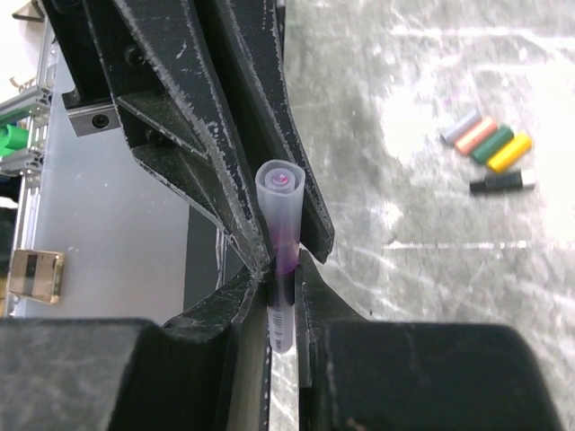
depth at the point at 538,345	0.235 m
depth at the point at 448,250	0.272 m
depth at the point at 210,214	0.119 m
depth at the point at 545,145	0.249 m
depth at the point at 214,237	0.388 m
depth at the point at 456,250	0.269 m
